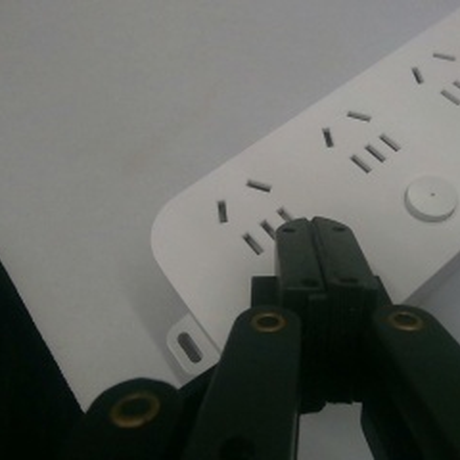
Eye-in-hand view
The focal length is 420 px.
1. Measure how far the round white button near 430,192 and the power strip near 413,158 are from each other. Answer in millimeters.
about 14 millimeters
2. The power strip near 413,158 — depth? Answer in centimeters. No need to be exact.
about 13 centimeters
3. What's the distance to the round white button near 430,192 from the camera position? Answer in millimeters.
about 121 millimeters
